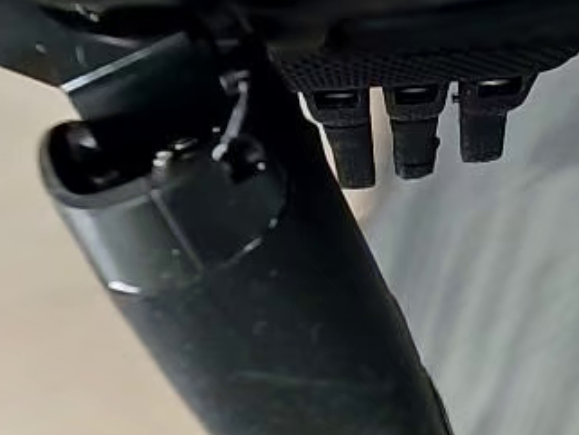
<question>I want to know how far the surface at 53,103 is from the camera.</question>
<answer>~49.3 centimeters</answer>
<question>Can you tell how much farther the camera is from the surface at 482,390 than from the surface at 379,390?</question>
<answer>~65.5 centimeters</answer>
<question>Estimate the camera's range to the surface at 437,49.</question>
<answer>~6.6 centimeters</answer>
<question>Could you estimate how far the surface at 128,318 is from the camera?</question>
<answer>~6.6 centimeters</answer>
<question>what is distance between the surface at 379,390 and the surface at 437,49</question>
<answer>~4.5 centimeters</answer>
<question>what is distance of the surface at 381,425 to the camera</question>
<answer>~7.4 centimeters</answer>
